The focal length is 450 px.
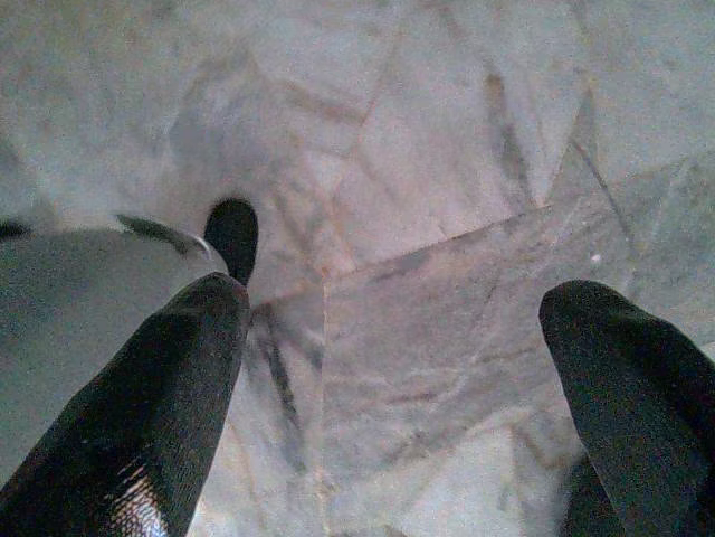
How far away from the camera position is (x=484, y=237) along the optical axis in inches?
25.90

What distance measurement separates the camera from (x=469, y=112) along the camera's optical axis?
2.084ft

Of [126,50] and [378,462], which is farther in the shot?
[378,462]

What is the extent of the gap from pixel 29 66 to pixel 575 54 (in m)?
0.728

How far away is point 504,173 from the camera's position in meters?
0.653

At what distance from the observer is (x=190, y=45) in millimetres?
569

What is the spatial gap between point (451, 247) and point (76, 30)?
0.560 meters

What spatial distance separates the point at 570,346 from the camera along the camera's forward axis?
0.090 metres

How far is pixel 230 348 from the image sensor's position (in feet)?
0.297

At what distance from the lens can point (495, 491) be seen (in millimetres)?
710

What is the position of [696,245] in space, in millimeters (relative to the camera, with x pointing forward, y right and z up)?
(713, 543, 29)

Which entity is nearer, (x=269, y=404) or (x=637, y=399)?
(x=637, y=399)

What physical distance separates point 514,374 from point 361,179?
1.234ft

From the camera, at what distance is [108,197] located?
0.583m

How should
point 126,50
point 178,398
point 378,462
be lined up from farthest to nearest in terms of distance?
point 378,462 > point 126,50 > point 178,398

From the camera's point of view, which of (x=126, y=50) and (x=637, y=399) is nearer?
(x=637, y=399)

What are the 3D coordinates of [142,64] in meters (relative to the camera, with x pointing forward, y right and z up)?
(0.565, -0.273, 0.252)

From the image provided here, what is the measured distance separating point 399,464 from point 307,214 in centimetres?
39.9

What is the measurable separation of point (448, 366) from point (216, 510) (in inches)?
15.61

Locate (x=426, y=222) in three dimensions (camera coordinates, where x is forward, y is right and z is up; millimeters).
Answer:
(644, 98, 59)

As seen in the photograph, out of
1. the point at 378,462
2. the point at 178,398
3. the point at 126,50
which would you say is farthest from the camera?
the point at 378,462

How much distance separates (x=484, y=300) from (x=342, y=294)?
0.697 ft

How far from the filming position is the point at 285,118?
599 millimetres
